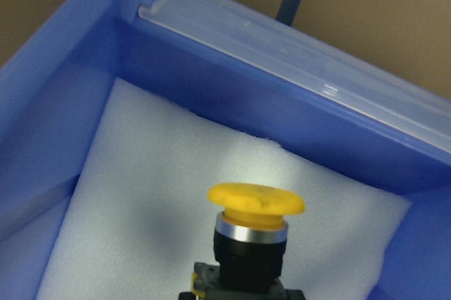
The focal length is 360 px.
If this image were rotated a full 360 degrees, on which side of the white foam would the yellow-capped button at x=259, y=206 be, right or left?
Right.
Moving the center of a region of interest from the yellow-capped button at x=259, y=206 over to the white foam, is the horizontal move to the right or left?
Left.
